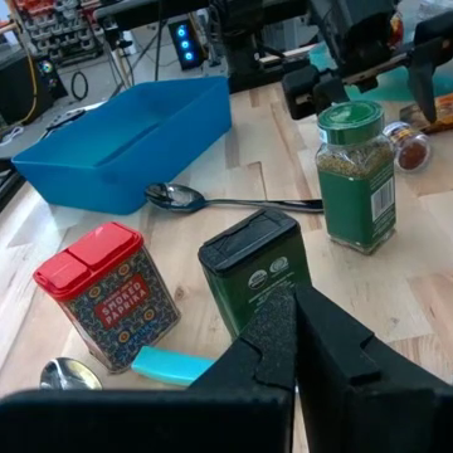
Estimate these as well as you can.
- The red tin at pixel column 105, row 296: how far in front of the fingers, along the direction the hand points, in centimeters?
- 13.0 cm
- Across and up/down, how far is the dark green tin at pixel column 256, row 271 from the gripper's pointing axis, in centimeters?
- left 0.9 cm; down 4.5 cm
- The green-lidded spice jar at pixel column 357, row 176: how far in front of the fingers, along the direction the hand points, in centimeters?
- 17.4 cm
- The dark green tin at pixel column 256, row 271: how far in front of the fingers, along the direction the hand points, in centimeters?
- 11.2 cm
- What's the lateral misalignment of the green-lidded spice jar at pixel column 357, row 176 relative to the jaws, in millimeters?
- right 60 mm
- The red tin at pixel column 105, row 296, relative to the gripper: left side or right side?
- left
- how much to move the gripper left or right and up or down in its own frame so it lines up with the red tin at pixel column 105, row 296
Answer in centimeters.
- left 10.4 cm; down 7.1 cm
